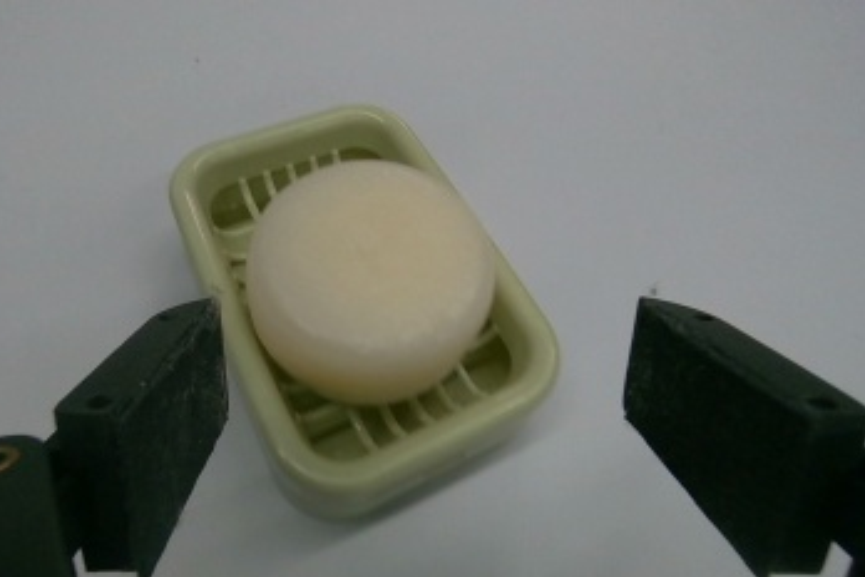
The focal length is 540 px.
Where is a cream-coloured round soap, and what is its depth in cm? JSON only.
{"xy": [369, 254], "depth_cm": 14.7}
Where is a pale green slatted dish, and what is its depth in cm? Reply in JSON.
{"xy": [326, 463], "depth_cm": 13.1}
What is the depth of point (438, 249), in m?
0.15
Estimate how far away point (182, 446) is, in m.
0.08
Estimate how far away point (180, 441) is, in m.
0.08
